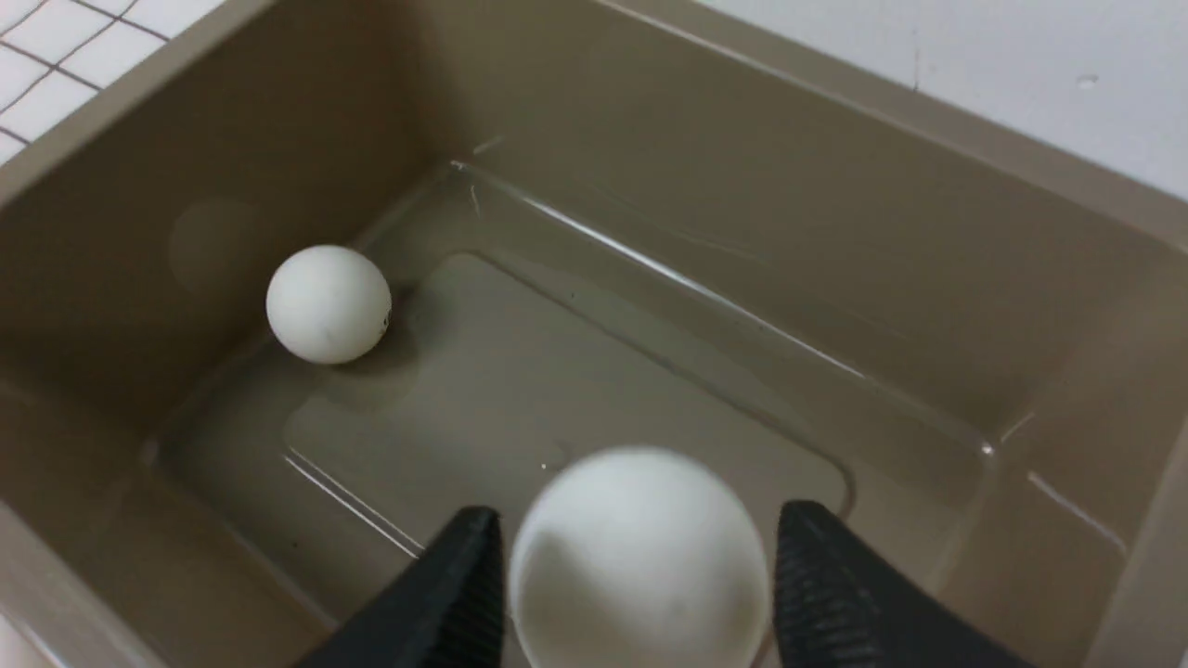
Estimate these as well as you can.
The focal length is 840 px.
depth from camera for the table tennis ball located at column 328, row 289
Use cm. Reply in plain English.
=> 27.7 cm.
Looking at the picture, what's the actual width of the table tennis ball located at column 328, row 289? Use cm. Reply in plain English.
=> Maybe 4.2 cm.
